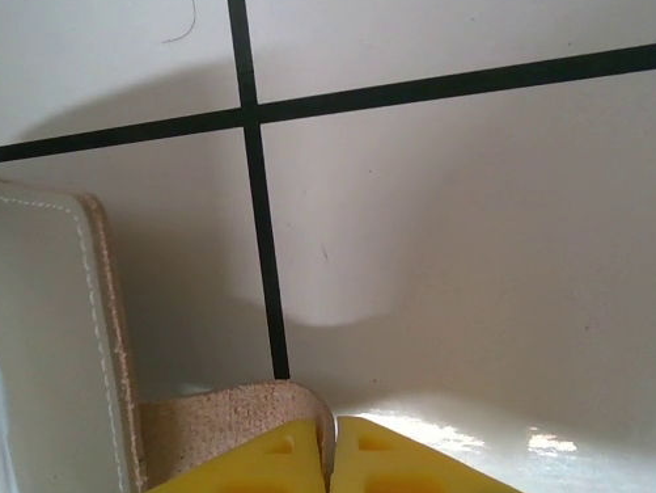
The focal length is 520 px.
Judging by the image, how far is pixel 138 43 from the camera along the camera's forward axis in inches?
4.44

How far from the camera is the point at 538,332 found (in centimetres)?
9.7

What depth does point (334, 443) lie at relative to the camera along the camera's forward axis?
0.282 ft

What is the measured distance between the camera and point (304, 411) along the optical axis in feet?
0.365

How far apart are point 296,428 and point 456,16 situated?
0.076 meters

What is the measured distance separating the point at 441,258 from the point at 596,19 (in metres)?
0.048

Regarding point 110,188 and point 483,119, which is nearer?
point 483,119

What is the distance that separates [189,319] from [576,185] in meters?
0.087

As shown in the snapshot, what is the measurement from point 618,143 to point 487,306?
36mm

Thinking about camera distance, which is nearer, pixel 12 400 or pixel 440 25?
pixel 440 25

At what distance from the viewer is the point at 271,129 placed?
0.107 meters

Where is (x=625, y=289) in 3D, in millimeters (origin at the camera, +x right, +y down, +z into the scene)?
(52, 8, 91)

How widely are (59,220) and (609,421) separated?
11.1 centimetres

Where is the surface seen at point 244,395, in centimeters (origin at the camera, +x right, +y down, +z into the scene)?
(-1.9, 3.4, 11.7)

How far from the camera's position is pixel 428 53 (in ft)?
0.311

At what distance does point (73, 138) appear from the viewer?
0.123 meters

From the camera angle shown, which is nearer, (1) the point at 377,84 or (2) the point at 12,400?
(1) the point at 377,84

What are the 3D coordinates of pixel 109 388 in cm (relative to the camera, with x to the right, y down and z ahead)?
(-4.3, 2.8, 9.9)

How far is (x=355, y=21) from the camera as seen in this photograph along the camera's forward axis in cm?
9.8

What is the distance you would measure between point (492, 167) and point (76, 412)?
0.097 m

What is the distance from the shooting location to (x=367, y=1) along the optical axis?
9.7 centimetres
